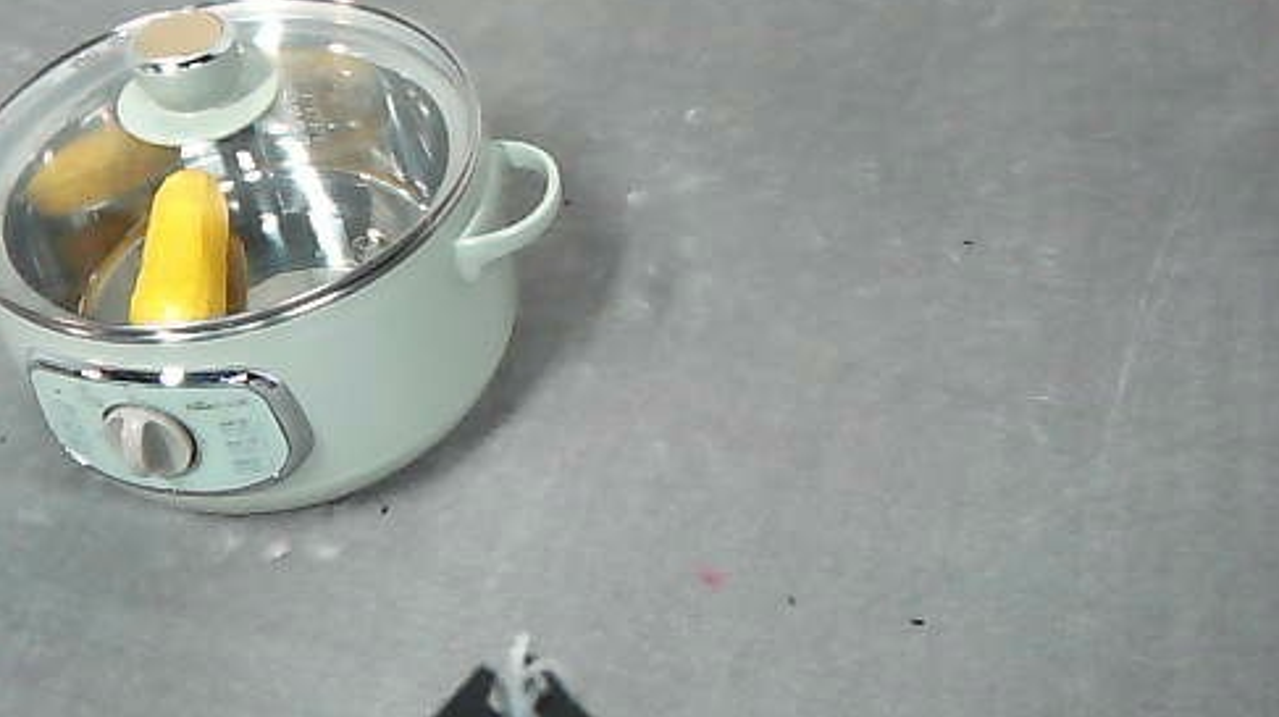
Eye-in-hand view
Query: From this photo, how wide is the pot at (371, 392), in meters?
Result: Around 0.222 m.
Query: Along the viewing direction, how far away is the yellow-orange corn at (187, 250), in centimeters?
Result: Around 56.3 cm.
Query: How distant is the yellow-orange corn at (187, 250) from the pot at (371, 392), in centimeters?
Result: Around 13.0 cm.
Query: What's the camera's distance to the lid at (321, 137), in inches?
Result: Around 23.4 in.
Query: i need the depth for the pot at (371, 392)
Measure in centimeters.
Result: Around 50.9 cm.
